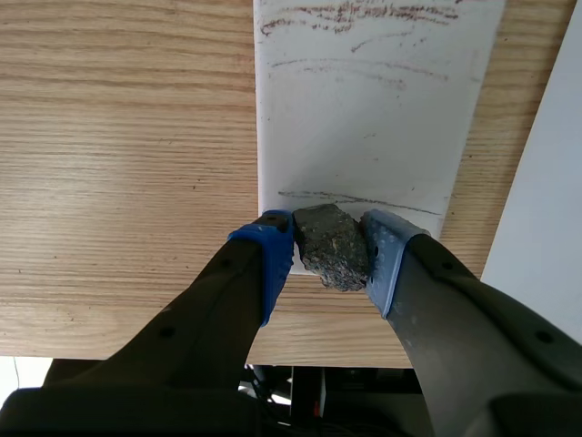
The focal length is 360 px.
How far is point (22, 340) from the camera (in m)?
0.162
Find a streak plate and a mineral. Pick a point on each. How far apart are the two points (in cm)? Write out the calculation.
Streak plate: pixel (363, 119), depth ≈ 9.9 cm
Mineral: pixel (333, 248), depth ≈ 12.0 cm
Gap across the image ≈ 3.8 cm
Depth gap = 12.0 - 9.9 = 2.1 cm
Distance = √(gap across the image² + depth gap²) = √(3.8² + 2.1²) = 4.3 cm
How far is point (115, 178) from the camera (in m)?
0.121
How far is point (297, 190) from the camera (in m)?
0.111
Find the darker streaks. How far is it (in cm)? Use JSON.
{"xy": [363, 14], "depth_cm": 8.5}
